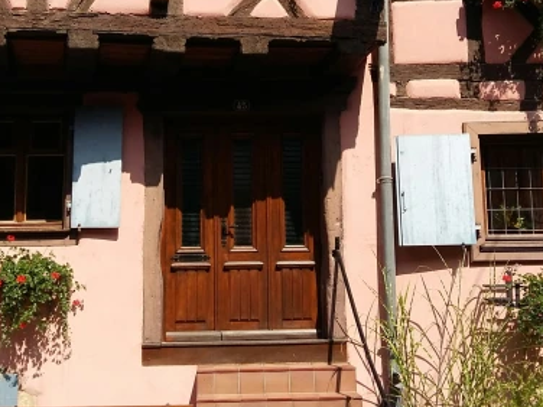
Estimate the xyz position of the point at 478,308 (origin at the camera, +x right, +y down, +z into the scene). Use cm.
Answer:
(162, 81, 619)

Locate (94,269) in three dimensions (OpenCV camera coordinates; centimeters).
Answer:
(-136, 50, 603)

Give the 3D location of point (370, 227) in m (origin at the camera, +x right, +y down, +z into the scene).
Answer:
(0.79, 0.19, 6.28)

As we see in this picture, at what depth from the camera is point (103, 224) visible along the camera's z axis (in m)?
5.98

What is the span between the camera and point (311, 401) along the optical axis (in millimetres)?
5736

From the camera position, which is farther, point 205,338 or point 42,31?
point 205,338

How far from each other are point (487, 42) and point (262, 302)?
9.28 ft

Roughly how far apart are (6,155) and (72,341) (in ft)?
5.12

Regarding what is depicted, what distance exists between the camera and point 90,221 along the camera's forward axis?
5.97 m

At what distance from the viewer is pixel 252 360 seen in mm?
6134

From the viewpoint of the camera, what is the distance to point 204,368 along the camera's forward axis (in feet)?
19.6

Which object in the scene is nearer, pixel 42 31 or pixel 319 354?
pixel 42 31

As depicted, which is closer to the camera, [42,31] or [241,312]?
[42,31]

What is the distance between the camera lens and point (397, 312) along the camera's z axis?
5.94 meters

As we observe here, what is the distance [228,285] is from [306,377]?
0.97 m

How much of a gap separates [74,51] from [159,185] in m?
1.30

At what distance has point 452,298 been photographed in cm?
625

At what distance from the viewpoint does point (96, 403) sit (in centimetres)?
594

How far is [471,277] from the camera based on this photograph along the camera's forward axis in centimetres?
626

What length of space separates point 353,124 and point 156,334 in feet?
7.45

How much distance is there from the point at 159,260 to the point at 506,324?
2.73 m
